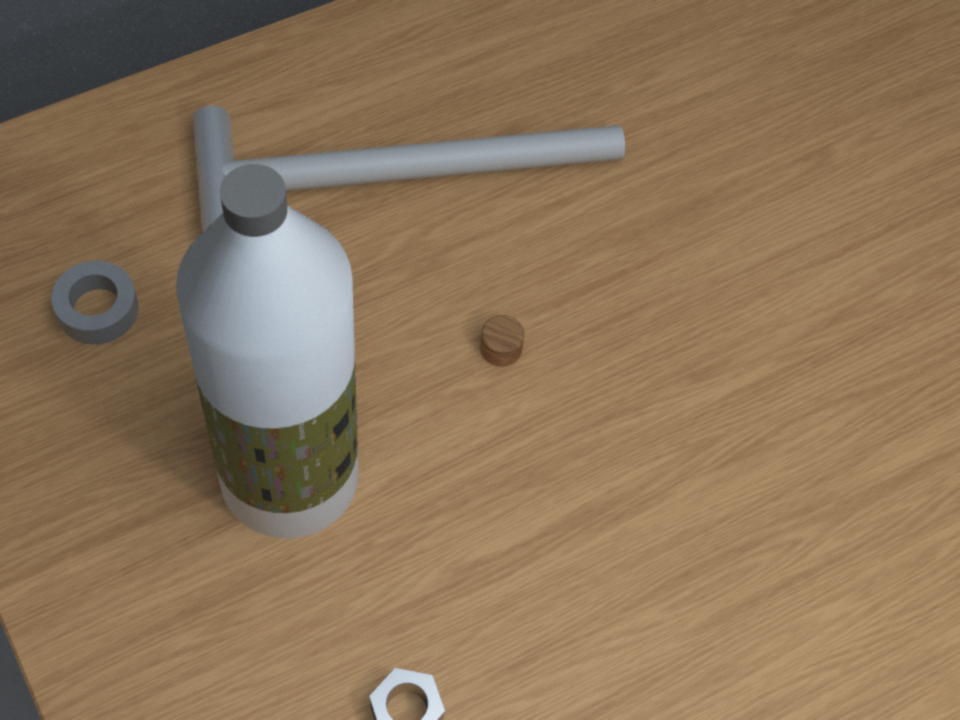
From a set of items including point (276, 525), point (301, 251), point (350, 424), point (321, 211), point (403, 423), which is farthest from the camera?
point (321, 211)

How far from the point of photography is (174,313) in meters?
1.007

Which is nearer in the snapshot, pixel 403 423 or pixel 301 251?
pixel 301 251

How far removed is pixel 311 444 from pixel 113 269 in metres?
0.252

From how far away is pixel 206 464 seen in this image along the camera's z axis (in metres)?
0.955

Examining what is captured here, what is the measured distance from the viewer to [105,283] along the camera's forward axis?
39.57 inches

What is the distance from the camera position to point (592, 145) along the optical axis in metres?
1.067

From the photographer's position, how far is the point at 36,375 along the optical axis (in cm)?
97.9

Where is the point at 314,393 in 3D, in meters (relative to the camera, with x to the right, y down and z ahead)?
(-0.086, 0.017, 0.780)

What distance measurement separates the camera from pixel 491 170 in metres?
1.068

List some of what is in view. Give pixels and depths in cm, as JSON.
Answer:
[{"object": "cylinder", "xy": [502, 340], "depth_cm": 98.6}, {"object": "hammer", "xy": [393, 158], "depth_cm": 105.0}]

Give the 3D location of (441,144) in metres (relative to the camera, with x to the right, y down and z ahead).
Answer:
(-0.027, -0.153, 1.058)

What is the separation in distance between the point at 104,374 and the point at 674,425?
37.7 centimetres

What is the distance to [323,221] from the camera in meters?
1.050

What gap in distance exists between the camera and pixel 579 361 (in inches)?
39.66

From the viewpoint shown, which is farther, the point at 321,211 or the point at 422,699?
the point at 321,211

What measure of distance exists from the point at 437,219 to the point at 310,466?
26.9 centimetres

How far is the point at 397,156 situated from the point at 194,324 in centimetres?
34.9
